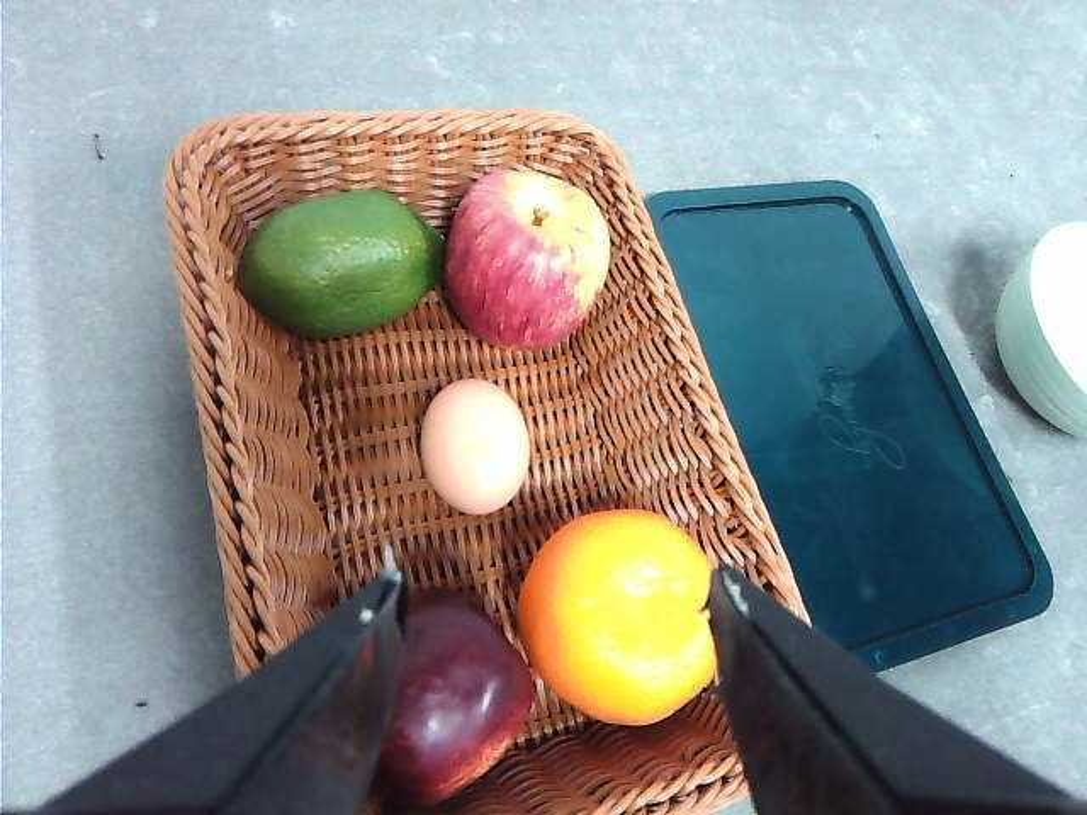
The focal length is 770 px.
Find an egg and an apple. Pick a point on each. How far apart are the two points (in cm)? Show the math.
Egg: at (473, 442), depth ≈ 30.4 cm
Apple: at (527, 250), depth ≈ 31.1 cm
Difference across the image ≈ 8.0 cm
Depth difference = 31.1 − 30.4 = 0.7 cm
Straight-line distance = √(difference across the image² + depth difference²) = √(8.0² + 0.7²) = 8.0 cm
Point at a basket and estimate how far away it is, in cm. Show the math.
Position in the image: (308, 420)
Edges: (197, 400), (696, 344)
Size in the image = √((696 − 197)² + (400 − 344)²) = 502 px
Actual size ≈ 19.8 cm
Depth = focal length × actual size ÷ size in the image = 770 × 19.8 ÷ 502 = 30.4 cm
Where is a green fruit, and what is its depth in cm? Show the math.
Position in the image: (337, 264)
Edges: (242, 288), (440, 238)
Size in the image = √((440 − 242)² + (288 − 238)²) = 204 px
Actual size ≈ 8.3 cm
Depth = focal length × actual size ÷ size in the image = 770 × 8.3 ÷ 204 = 31.3 cm
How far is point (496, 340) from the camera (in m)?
0.344
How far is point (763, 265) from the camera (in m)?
0.448
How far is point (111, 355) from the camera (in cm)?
32.8
